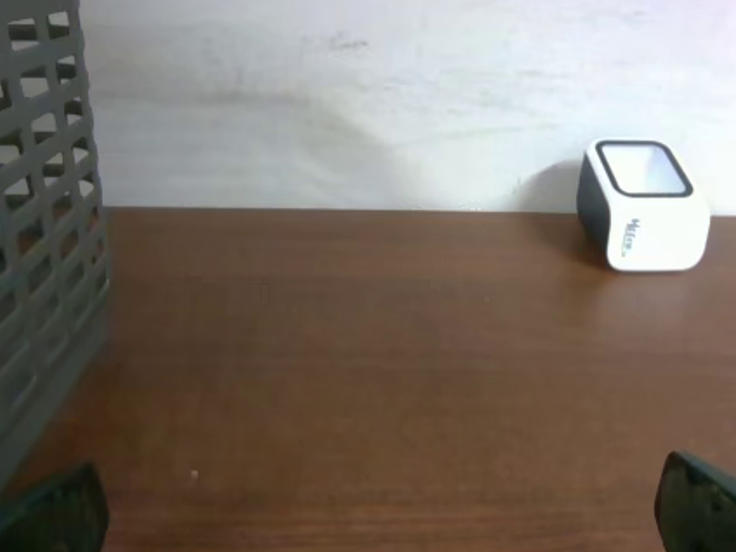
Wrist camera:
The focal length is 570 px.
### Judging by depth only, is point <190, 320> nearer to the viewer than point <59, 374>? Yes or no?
No

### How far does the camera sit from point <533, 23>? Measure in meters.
0.538 m

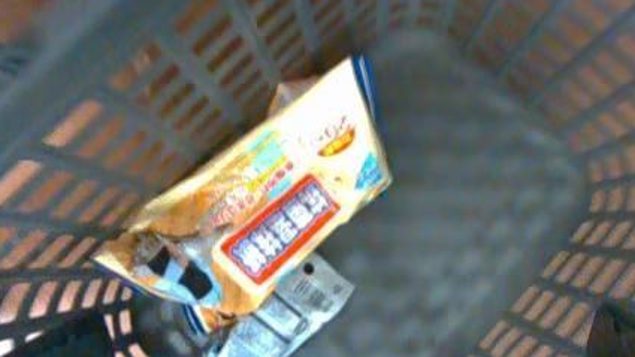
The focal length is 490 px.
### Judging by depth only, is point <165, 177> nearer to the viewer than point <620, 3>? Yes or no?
No

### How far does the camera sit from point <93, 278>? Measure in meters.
0.339 m

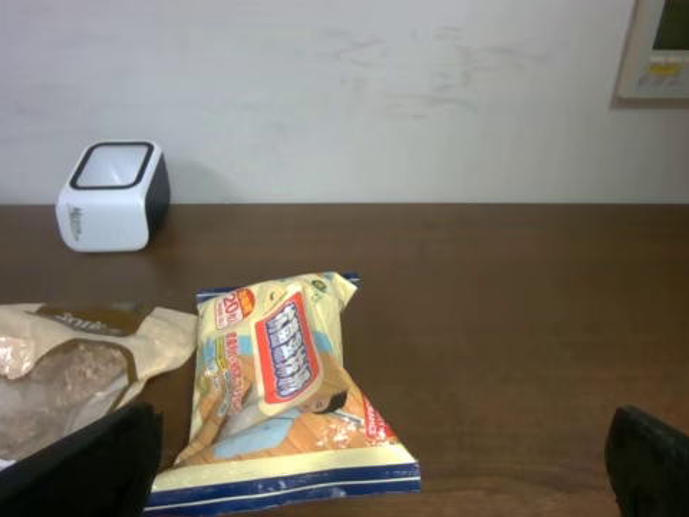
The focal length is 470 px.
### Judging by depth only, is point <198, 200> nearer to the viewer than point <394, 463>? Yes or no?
No

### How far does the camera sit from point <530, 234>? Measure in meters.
0.553 m

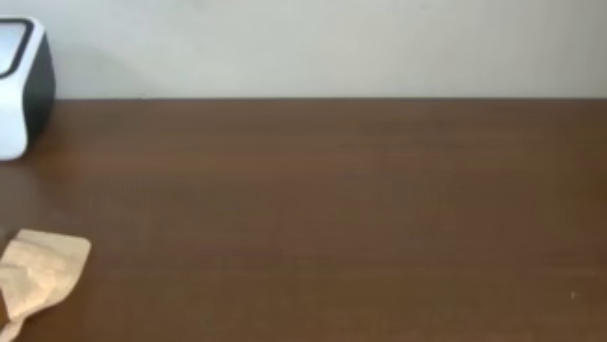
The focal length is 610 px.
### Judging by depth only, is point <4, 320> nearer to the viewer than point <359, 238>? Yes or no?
Yes

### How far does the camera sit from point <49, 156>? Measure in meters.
0.528 m

